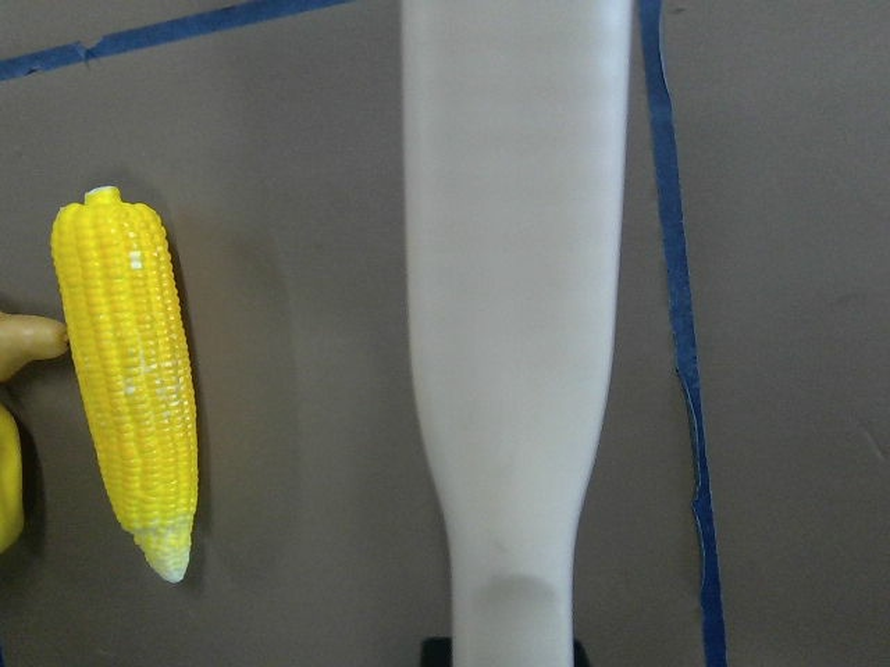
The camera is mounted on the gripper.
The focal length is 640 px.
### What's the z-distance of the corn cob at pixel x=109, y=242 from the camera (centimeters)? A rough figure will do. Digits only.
28

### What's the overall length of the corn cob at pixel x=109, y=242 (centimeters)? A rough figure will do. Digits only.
19

